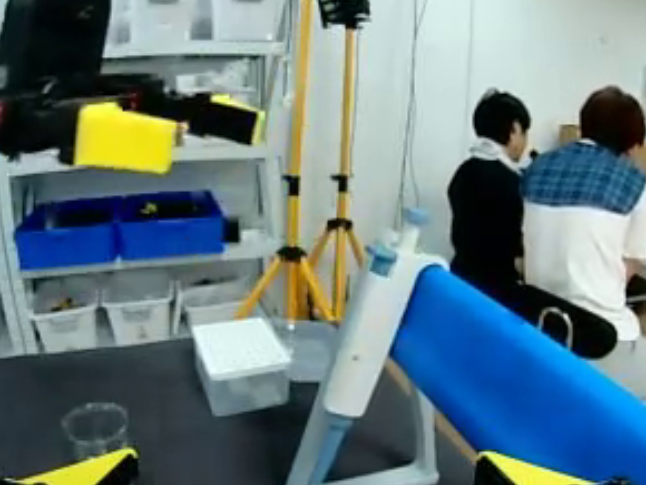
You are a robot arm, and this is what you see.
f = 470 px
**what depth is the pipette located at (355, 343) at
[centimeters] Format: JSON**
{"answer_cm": 29.8}

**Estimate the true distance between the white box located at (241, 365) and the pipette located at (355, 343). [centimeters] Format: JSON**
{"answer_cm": 28.4}

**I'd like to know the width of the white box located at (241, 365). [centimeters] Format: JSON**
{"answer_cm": 11.0}

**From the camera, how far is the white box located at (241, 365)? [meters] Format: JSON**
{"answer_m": 0.554}

